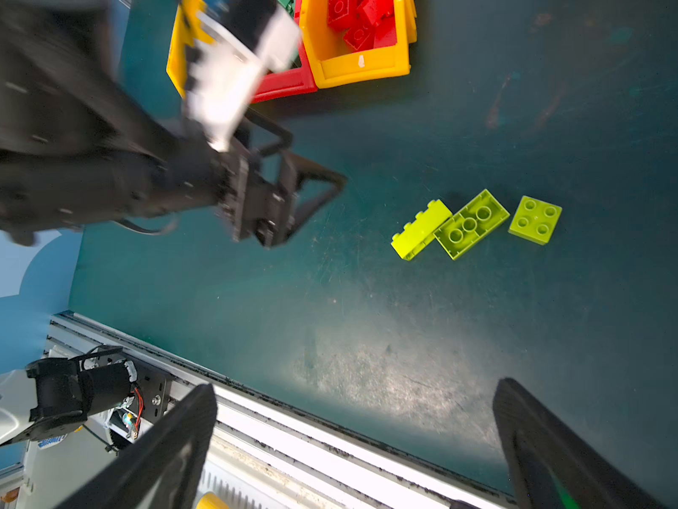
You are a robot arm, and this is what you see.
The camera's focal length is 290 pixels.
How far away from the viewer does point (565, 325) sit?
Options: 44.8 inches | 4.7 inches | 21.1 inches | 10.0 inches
10.0 inches
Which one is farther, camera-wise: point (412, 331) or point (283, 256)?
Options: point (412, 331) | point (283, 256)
point (283, 256)
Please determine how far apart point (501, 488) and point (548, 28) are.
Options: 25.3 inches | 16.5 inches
16.5 inches
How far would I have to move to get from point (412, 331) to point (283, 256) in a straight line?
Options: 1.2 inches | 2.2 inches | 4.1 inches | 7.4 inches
7.4 inches
